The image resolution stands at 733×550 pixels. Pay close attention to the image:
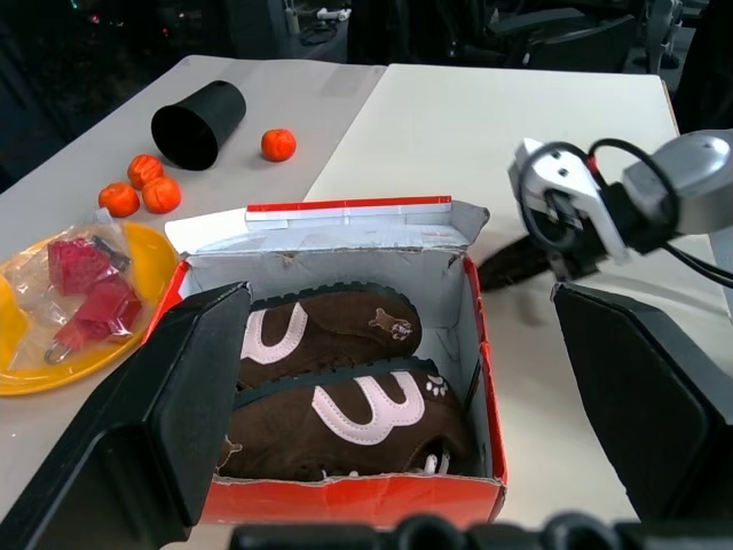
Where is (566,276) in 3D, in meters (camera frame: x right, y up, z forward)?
(0.145, -0.001, 0.320)

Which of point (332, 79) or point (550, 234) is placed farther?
point (332, 79)

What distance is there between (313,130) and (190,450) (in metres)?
0.566

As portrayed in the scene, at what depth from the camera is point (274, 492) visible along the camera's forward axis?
8.31 inches

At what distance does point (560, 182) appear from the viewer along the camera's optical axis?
0.896 ft

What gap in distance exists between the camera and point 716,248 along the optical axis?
1.241 ft

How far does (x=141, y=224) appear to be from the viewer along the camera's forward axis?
478mm

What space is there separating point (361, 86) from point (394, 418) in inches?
22.23

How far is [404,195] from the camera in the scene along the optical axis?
47.4 centimetres

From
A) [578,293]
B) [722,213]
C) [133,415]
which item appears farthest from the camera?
[722,213]

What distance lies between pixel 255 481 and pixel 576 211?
24.3cm

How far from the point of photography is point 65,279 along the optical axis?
380 mm

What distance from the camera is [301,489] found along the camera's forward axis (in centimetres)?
20.7

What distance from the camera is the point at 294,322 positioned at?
28.5 cm

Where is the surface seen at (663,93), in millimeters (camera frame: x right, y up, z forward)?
(396, 240, 581)

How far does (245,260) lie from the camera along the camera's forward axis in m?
0.307

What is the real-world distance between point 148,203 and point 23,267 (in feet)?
0.429

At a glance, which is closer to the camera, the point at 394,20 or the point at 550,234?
the point at 550,234

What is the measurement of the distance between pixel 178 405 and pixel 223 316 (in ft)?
0.078

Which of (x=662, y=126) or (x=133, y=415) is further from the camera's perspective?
(x=662, y=126)

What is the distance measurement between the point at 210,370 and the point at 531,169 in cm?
25.3

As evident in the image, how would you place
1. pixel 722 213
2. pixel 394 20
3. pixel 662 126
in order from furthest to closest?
pixel 394 20, pixel 662 126, pixel 722 213

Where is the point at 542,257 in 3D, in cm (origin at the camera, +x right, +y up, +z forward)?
(12.9, 1.3, 32.4)
